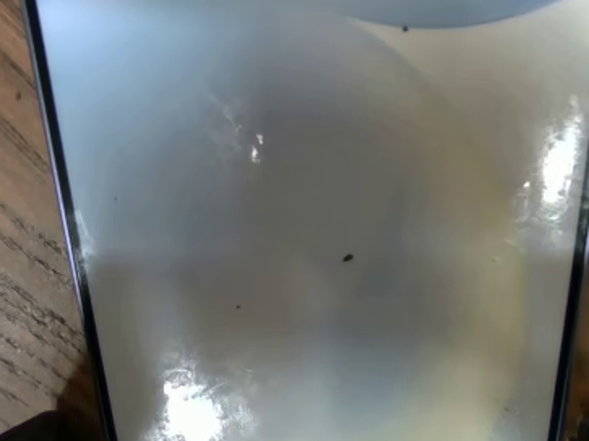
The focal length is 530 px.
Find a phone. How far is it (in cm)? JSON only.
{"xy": [326, 119], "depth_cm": 7.9}
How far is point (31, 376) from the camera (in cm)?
9.4
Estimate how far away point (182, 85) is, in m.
0.077
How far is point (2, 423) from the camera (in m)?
0.097
